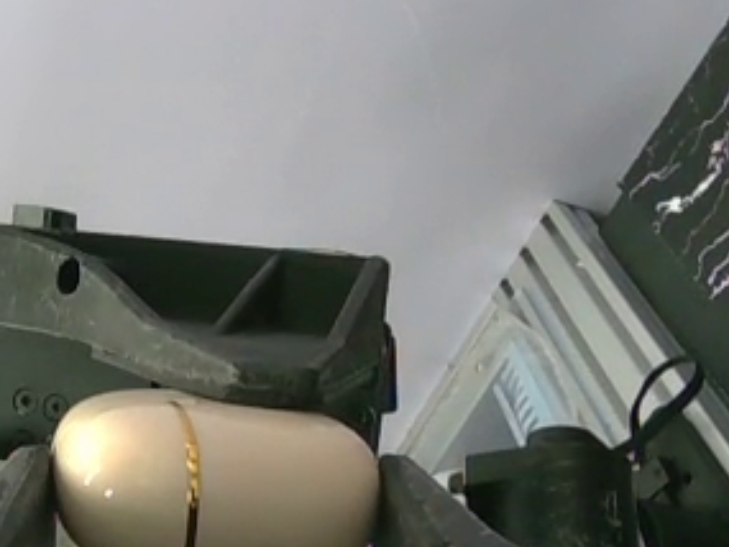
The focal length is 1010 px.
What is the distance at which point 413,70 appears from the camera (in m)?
0.674

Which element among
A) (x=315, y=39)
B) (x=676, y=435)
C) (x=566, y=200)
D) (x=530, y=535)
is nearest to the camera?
(x=530, y=535)

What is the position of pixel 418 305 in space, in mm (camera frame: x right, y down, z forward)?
(40, 26, 790)

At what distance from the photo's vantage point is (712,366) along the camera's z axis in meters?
0.576

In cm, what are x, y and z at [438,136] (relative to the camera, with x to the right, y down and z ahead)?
(4.9, -9.3, 70.6)

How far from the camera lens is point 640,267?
0.658 meters

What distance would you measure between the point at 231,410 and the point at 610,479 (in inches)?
13.84

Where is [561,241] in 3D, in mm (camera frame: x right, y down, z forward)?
(136, -21, 731)

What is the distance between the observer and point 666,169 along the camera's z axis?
25.90 inches

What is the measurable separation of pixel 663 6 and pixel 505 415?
294 millimetres

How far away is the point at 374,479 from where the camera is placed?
0.133 meters

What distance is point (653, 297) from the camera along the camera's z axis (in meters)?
0.638

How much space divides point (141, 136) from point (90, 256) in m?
0.478

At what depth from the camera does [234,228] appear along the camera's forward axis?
0.720m

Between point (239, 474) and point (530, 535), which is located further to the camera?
point (530, 535)

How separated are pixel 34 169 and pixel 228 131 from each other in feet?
0.441

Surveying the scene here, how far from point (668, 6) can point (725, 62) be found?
0.066m

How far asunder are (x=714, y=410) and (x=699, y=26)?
25.2 cm

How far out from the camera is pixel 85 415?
128mm

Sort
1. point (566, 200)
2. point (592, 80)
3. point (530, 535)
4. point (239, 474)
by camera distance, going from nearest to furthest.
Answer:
point (239, 474)
point (530, 535)
point (592, 80)
point (566, 200)

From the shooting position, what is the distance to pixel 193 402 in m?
0.130

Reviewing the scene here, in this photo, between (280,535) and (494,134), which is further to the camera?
(494,134)

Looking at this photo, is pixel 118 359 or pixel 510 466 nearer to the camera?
pixel 118 359
